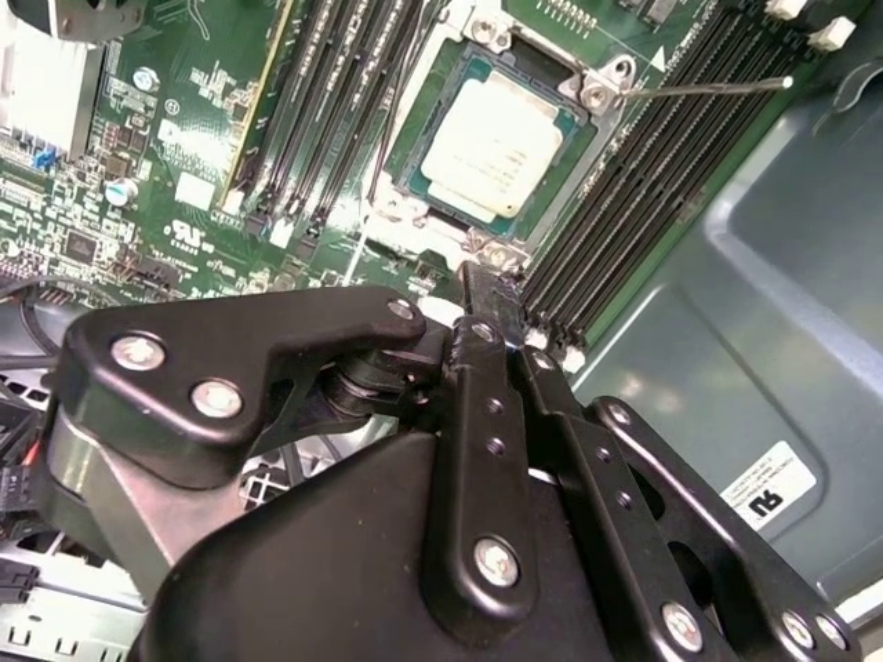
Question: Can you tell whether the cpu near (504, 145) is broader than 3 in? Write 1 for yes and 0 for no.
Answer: 0

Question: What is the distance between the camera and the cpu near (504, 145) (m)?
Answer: 0.20 m

